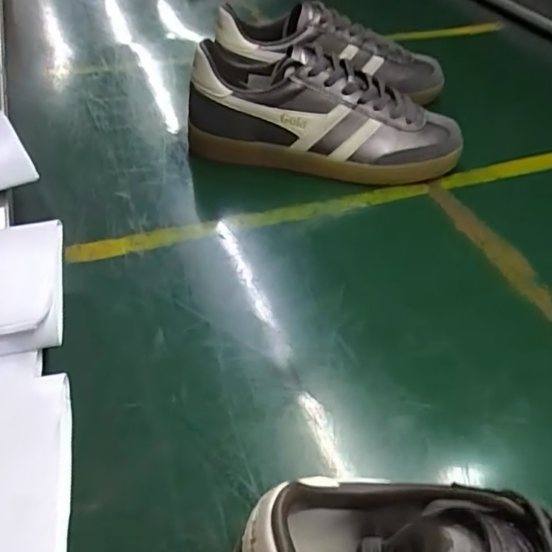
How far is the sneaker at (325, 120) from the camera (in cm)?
52.4
